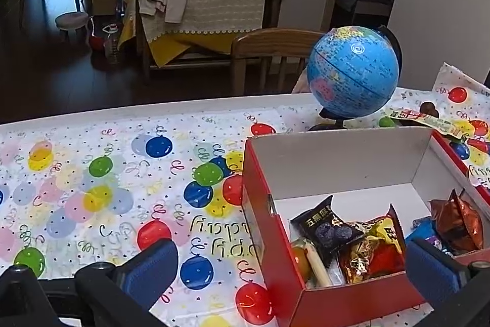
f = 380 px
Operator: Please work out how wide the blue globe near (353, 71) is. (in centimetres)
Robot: about 13.4 centimetres
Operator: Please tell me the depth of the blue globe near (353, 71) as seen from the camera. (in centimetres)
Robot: about 50.4 centimetres
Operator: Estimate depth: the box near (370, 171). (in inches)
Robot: about 21.5 inches
